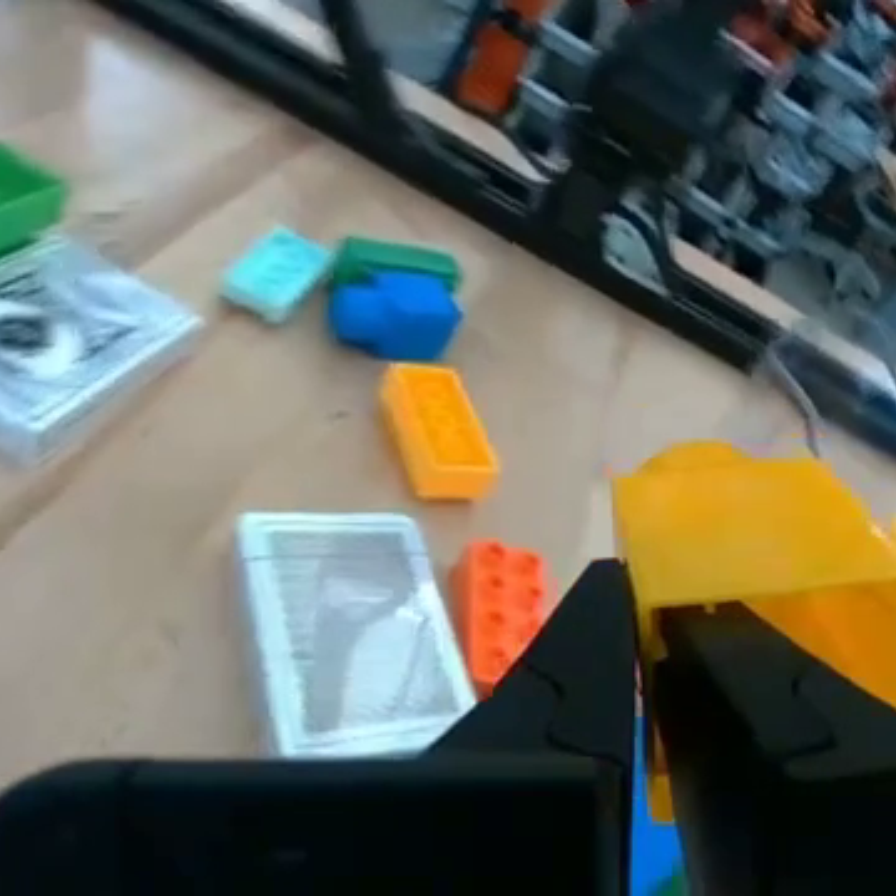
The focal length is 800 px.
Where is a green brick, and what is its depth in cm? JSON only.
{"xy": [367, 257], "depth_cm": 39.8}
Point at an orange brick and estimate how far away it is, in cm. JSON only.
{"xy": [494, 581], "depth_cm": 30.4}
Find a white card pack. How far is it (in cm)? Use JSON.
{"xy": [13, 349], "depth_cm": 27.1}
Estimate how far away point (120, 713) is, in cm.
22.7
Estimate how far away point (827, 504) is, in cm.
10.9
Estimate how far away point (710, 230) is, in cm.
213.7
